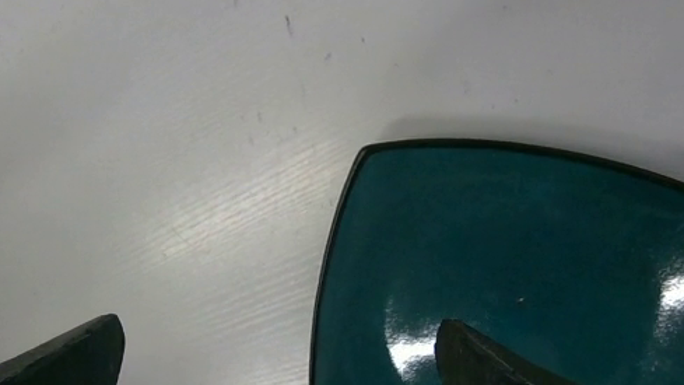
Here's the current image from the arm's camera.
**What forward distance along the approach axis separates the fingertips from the teal plate at [495, 279] in mm?**
The forward offset of the teal plate at [495, 279] from the gripper's fingertips along the tool axis is 84 mm.

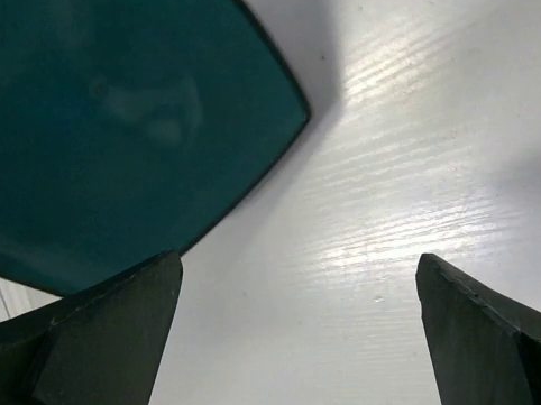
**What forward distance along the approach axis separates the fingertips from the plate at [92, 108] in mm?**
The forward offset of the plate at [92, 108] from the gripper's fingertips along the tool axis is 77 mm.

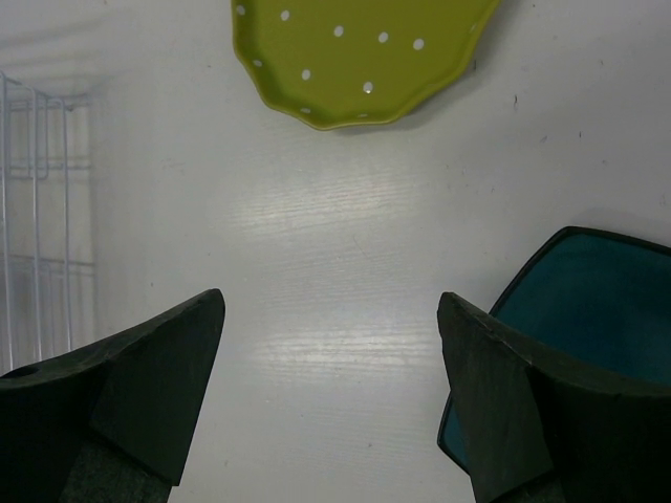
**What forward distance along the approach axis separates the fingertips from the yellow plate at [356, 53] in mm?**
The forward offset of the yellow plate at [356, 53] from the gripper's fingertips along the tool axis is 207 mm.

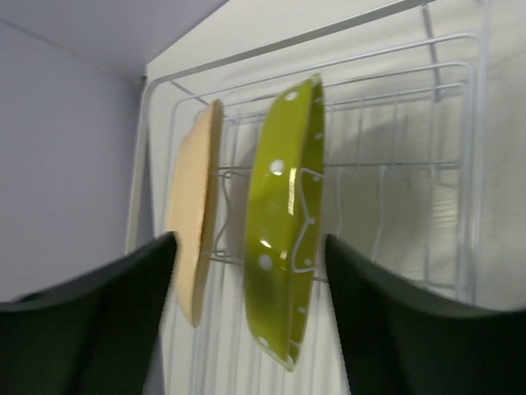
**What forward distance along the approach axis separates the fingertips from the cream plate at [196, 223] in mm?**
The forward offset of the cream plate at [196, 223] from the gripper's fingertips along the tool axis is 43 mm.

